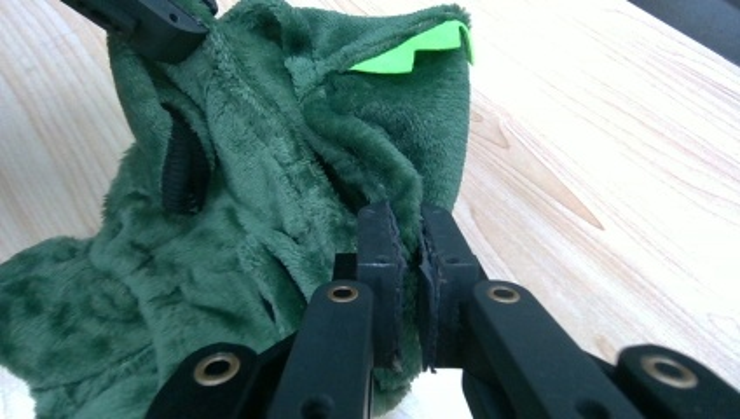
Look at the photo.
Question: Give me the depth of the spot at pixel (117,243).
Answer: The camera is 6.9 inches from the spot at pixel (117,243).

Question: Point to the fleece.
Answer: (264,199)

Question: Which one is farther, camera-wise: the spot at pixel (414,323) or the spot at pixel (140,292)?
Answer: My answer is the spot at pixel (140,292).

